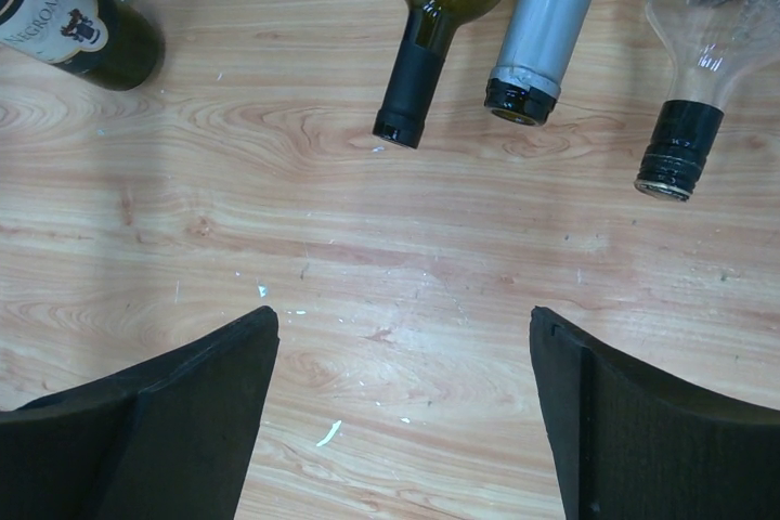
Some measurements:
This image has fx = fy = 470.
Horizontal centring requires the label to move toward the right.
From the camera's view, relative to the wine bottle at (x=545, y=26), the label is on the left.
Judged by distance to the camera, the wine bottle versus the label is closer.
